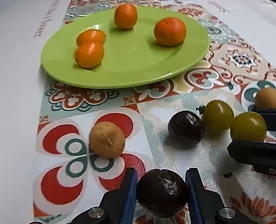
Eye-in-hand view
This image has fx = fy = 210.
**Question:** Say how much deeper the surface at column 37, row 166 sits than the dark plum located at column 162, row 193.
**Answer:** About 0.056 m.

**Question:** Say how much deeper the surface at column 116, row 39 sits than the green plate located at column 130, row 77.
**Answer:** About 0.083 m.

**Question:** Say how much deeper the surface at column 182, row 90 sits than the surface at column 2, row 216.
**Answer:** About 0.080 m.

**Question:** Say how much deeper the surface at column 87, row 54 sits than the surface at column 159, row 122.
**Answer:** About 0.036 m.

